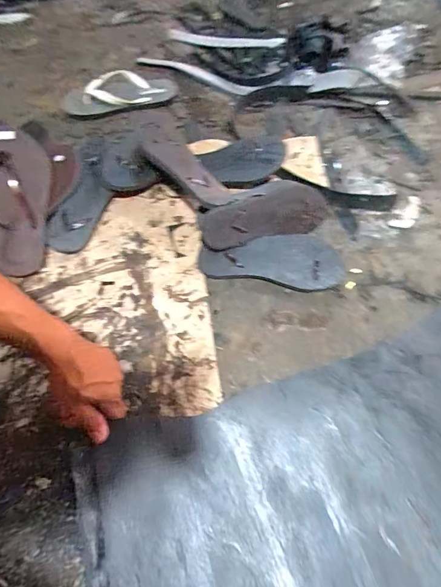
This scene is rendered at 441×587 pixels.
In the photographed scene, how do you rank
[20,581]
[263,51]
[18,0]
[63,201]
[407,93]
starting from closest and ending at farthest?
1. [20,581]
2. [63,201]
3. [407,93]
4. [263,51]
5. [18,0]

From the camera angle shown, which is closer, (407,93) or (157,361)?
(157,361)

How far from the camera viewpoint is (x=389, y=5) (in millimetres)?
1020

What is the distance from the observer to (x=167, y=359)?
55.9 centimetres

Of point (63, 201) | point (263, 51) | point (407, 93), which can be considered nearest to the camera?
point (63, 201)

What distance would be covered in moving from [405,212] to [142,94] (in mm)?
666

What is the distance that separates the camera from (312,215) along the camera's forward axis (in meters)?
0.613

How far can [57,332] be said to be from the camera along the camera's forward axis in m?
0.450

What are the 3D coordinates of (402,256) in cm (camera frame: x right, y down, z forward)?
(34.4, -7.2, 59.9)

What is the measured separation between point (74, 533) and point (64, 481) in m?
0.061

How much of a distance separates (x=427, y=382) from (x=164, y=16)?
118.3 cm

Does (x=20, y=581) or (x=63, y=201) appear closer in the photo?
(x=20, y=581)

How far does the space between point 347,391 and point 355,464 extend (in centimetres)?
9.4

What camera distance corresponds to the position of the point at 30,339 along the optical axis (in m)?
0.428

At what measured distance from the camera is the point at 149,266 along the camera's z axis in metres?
0.634

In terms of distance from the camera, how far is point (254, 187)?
2.140 ft

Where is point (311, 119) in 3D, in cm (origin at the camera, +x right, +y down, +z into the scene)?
(22.2, -41.8, 76.6)

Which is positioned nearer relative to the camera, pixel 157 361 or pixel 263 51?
pixel 157 361

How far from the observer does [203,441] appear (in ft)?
1.655

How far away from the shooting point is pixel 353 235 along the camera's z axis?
627 millimetres

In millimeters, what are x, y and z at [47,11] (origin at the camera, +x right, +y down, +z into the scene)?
(-489, -831, 1025)

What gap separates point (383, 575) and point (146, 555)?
28.2cm

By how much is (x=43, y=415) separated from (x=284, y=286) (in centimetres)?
39.5
